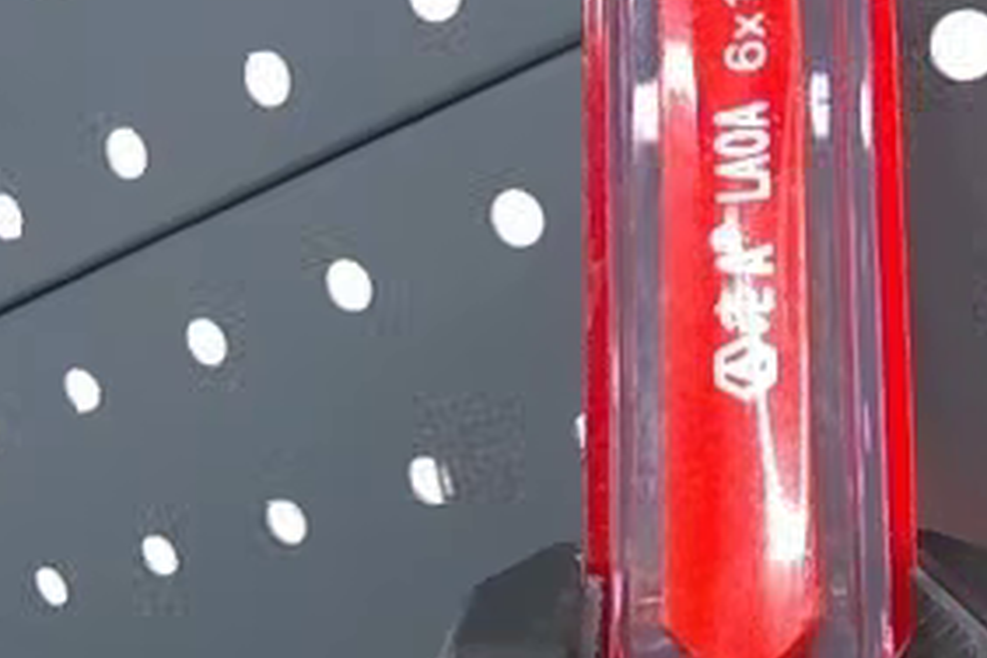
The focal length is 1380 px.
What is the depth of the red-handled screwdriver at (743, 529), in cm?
9.4
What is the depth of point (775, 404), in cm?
8.7
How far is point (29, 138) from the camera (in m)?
0.190
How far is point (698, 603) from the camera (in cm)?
8.7
